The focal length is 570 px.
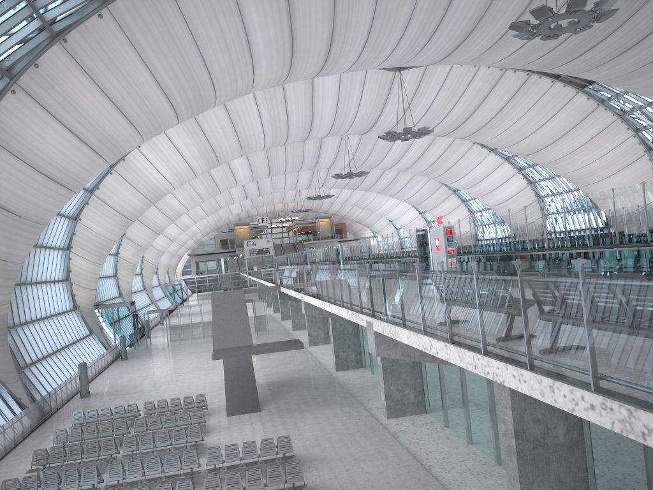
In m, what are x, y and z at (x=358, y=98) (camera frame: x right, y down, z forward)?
(2.42, -11.20, 43.29)

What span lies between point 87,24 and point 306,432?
17.0 m

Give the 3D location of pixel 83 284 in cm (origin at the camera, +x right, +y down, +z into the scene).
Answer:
(-1847, 298, 4294)

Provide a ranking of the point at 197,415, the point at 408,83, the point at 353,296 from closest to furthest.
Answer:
1. the point at 353,296
2. the point at 197,415
3. the point at 408,83

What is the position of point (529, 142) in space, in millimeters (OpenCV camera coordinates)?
(17994, -9067, 50100)

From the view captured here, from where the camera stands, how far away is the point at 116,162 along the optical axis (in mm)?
39006

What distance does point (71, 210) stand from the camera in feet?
126

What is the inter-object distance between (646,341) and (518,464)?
8.87 m

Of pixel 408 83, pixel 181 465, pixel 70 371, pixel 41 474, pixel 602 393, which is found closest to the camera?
pixel 602 393

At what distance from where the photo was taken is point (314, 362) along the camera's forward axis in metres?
34.0

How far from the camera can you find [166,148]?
4059cm

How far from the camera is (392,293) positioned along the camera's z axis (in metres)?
9.62

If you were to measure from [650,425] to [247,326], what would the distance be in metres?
22.3

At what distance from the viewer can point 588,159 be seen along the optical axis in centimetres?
4993

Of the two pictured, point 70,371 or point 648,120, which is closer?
point 70,371

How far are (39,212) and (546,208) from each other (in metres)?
21.8

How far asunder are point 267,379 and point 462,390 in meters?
14.8

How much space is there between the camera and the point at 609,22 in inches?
1139

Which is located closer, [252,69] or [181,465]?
[181,465]

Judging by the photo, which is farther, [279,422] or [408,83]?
[408,83]

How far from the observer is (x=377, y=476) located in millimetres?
15856

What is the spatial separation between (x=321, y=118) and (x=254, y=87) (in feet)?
50.2

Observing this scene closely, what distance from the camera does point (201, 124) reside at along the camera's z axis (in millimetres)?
40369
